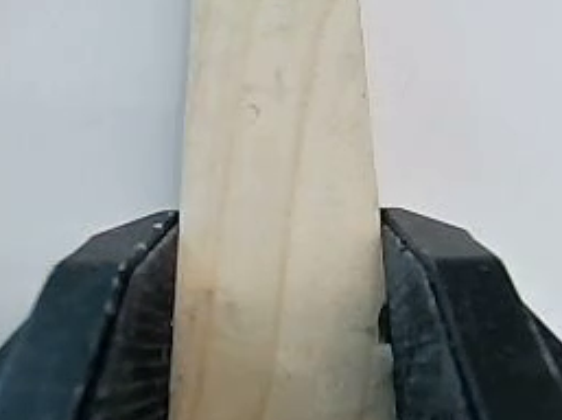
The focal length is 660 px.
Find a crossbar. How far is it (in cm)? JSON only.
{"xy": [276, 55], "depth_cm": 10.6}
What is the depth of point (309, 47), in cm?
10.7
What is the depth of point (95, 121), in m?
0.121
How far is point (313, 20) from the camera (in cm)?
10.9
